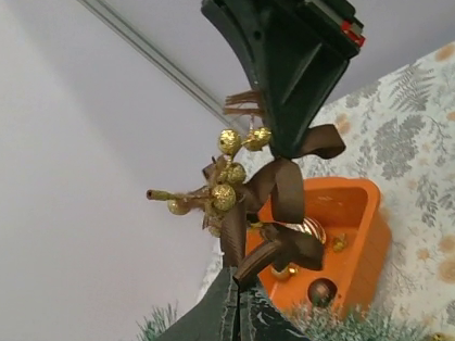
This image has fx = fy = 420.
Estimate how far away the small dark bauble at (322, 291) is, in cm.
66.0
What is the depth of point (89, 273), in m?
0.838
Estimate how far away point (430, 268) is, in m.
0.600
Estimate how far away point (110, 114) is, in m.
0.943
